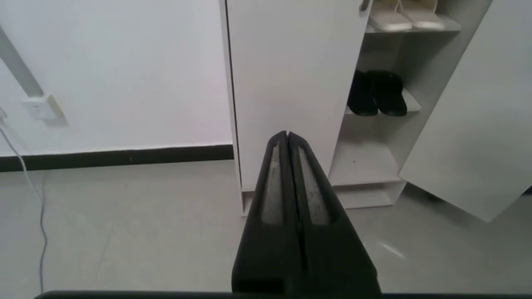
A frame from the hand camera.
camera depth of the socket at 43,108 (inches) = 36.7
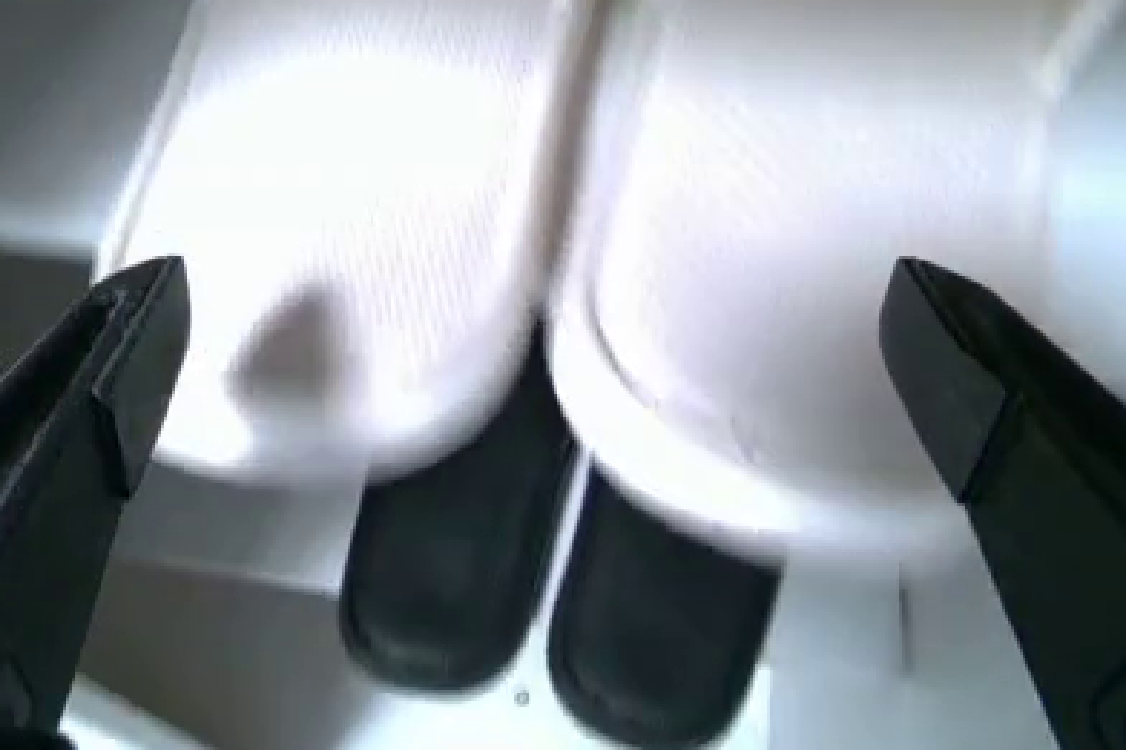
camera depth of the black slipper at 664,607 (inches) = 14.6
